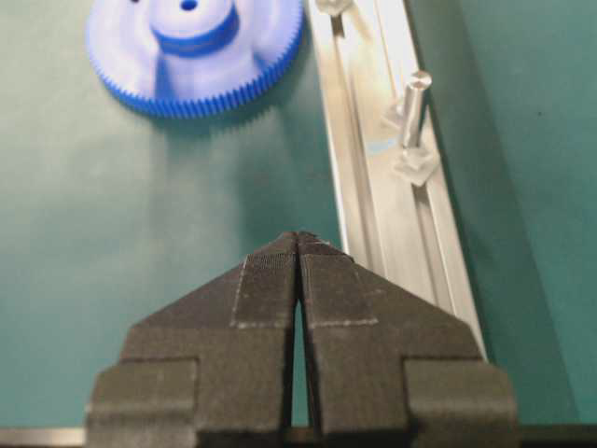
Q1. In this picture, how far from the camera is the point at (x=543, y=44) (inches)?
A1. The point at (x=543, y=44) sits about 15.1 inches away.

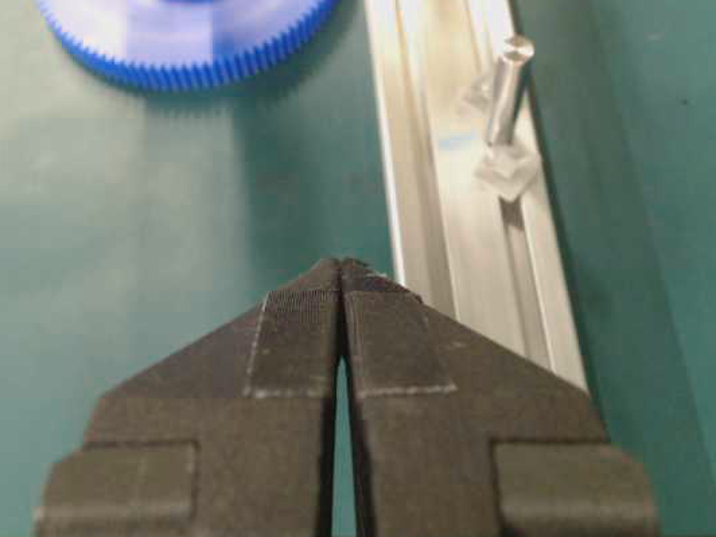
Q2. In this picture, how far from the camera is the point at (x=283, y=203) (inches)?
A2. The point at (x=283, y=203) sits about 14.1 inches away.

